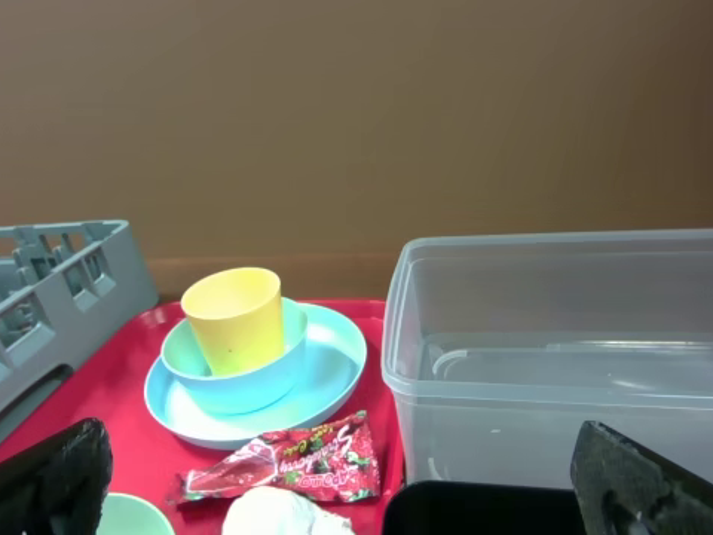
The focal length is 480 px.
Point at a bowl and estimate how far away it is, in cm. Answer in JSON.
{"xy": [242, 393], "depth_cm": 34.6}
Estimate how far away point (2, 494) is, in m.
0.066
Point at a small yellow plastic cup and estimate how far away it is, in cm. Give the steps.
Location: (232, 309)
Edge pixels: (195, 334), (280, 306)
Apparent span = √((280 − 195)² + (334 − 306)²) = 89 px
Actual span ≈ 6.2 cm
Depth = focal length × actual span ÷ apparent span = 480 × 6.2 ÷ 89 = 33.4 cm
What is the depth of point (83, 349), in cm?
44.5
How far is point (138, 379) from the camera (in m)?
0.429
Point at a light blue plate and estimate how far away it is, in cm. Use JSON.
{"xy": [219, 431], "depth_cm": 34.8}
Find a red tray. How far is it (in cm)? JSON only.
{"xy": [103, 391], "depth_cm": 41.9}
